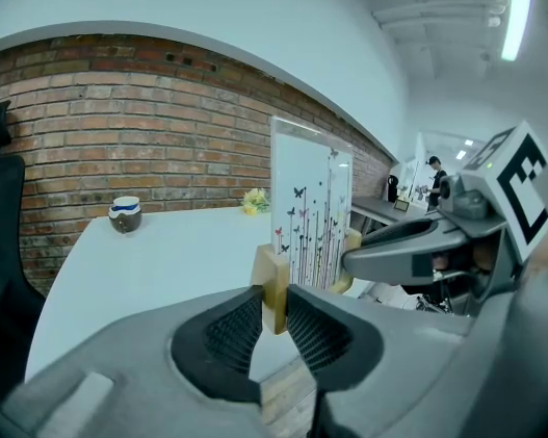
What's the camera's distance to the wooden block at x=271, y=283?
4.3 inches
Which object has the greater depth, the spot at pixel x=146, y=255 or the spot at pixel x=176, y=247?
the spot at pixel x=176, y=247
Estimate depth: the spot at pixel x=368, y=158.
63.7 inches
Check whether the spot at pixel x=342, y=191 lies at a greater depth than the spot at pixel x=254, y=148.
no
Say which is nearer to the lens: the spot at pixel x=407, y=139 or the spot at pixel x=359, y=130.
the spot at pixel x=359, y=130
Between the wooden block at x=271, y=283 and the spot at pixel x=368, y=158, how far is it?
80.1 inches
